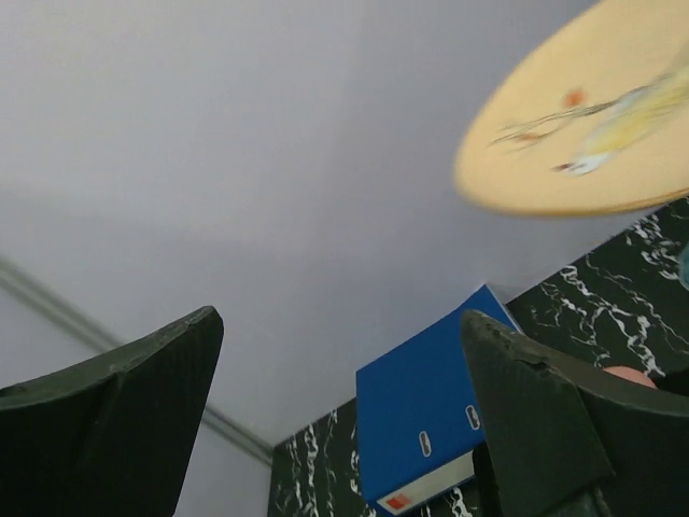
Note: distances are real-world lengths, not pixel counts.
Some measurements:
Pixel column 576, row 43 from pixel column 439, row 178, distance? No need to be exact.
They're about 39 cm apart.
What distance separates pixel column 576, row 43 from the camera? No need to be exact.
Approximately 28 cm.
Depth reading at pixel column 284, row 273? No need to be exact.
Pixel column 284, row 273 sits about 73 cm away.
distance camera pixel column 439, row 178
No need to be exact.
About 67 cm.
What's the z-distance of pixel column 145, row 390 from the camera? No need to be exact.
9 cm from the camera.
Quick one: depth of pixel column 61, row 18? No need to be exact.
Depth: 53 cm.
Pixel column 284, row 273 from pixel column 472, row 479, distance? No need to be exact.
Close to 43 cm.
